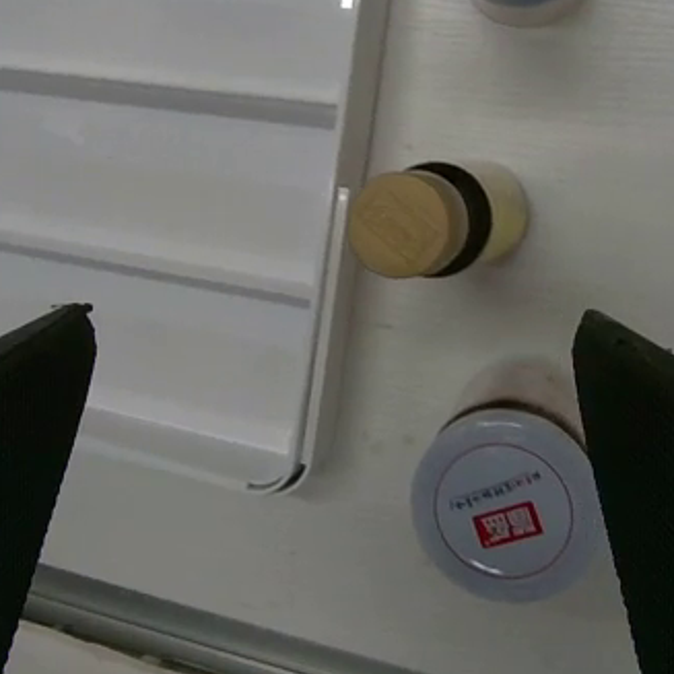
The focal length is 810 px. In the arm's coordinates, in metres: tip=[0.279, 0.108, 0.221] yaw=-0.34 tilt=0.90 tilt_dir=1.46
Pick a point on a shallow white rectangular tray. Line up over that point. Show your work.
Shallow white rectangular tray: at (106, 104)
Where the gripper would land: (483, 264)
Offset right in the image ≈ -0.183 m
Offset up in the image ≈ 0.075 m
Image right, in the arm's axes = (cos(yaw), sin(yaw)) = (cos(-0.34), sin(-0.34)) = (0.943, -0.333)
Image up, in the arm's axes = (-sin(yaw), cos(yaw)) = (0.333, 0.943)
Move = offset right × image right + offset up × image up = -0.183 × (0.943, -0.333) + 0.075 × (0.333, 0.943) = (-0.148, 0.132) m
New position = tip + move = (0.279, 0.108) + (-0.148, 0.132) = (0.131, 0.240) m
Distance to move = √((-0.148)² + 0.132²) = 0.198 m
Lined up already (within 0.02 m)? 0.198 ≥ 0.02, so no
